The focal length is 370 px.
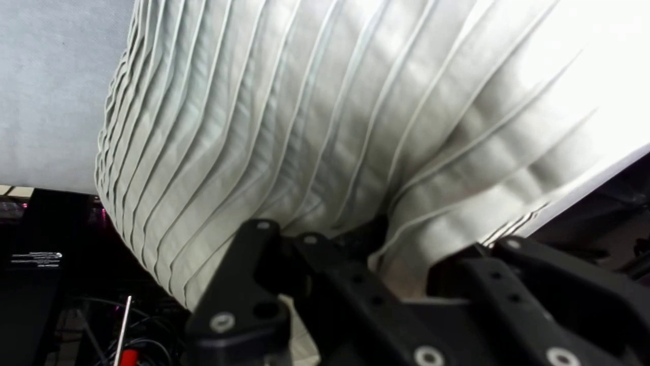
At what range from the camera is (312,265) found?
10.6 centimetres

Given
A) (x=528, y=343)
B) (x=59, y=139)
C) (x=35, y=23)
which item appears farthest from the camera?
(x=59, y=139)

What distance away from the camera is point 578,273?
105 mm

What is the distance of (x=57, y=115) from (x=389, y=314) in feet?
1.356

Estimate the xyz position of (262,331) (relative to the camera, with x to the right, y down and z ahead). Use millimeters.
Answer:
(-15, 33, 85)

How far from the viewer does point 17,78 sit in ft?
1.093

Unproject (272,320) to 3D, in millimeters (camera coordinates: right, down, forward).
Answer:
(-13, 32, 87)

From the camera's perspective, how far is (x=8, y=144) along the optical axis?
0.381m

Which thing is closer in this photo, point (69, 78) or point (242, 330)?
point (242, 330)

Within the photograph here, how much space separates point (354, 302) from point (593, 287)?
0.066 meters

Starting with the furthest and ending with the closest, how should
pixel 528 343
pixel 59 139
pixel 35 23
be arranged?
pixel 59 139 > pixel 35 23 > pixel 528 343

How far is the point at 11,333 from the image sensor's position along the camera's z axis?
514 millimetres

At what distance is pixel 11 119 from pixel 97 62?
0.363ft

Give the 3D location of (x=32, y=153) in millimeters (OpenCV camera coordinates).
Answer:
(-312, -33, 395)

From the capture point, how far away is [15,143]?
1.253 feet

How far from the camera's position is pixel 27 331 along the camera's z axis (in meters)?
0.518

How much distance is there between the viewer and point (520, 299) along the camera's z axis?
3.46 inches

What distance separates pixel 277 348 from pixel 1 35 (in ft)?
1.223

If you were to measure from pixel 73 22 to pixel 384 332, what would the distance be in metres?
0.363

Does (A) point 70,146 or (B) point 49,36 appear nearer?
(B) point 49,36

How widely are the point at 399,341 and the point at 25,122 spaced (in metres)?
0.438

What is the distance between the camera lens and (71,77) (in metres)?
0.343

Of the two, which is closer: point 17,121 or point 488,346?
point 488,346
